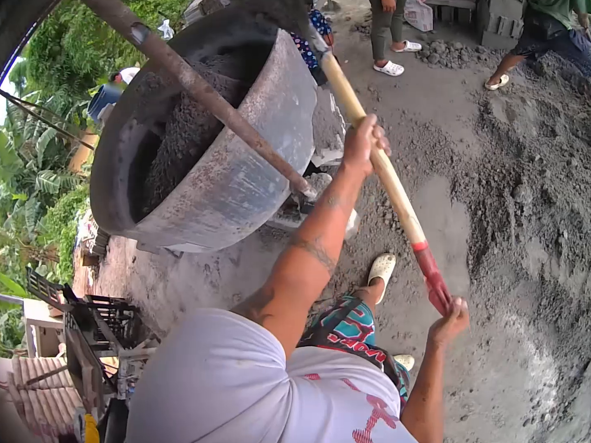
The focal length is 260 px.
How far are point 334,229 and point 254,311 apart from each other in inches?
8.89

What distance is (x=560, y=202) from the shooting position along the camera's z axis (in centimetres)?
85.3

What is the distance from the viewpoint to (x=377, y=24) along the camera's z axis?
4.293 feet

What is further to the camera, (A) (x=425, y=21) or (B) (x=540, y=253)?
(A) (x=425, y=21)

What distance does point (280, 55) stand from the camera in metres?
0.758

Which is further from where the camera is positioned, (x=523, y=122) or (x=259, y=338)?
(x=523, y=122)

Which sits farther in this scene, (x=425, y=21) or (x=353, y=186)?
(x=425, y=21)

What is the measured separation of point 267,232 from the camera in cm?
173.9

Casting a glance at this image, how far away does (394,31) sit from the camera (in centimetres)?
162.3

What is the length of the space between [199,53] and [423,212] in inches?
75.95

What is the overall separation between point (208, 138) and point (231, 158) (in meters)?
0.169

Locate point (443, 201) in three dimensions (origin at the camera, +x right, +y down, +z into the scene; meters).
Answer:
(0.901, -0.125, 1.373)

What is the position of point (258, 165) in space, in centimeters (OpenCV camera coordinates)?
(-13.4, -19.8, 88.2)

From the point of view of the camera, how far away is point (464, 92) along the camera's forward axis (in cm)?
148.5

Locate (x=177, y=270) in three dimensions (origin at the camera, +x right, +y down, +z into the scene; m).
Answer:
(-1.079, 0.434, 2.107)

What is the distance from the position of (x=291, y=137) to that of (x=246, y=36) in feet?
3.247

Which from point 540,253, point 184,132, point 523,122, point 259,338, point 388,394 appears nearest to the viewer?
point 259,338

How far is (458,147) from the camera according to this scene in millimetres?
1408

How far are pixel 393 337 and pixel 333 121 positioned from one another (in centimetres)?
123.0

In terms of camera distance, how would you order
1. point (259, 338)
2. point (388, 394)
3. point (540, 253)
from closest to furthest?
point (259, 338)
point (388, 394)
point (540, 253)

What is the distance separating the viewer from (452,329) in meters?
0.409

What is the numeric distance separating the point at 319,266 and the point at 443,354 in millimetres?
340

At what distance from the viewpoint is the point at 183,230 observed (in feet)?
2.934
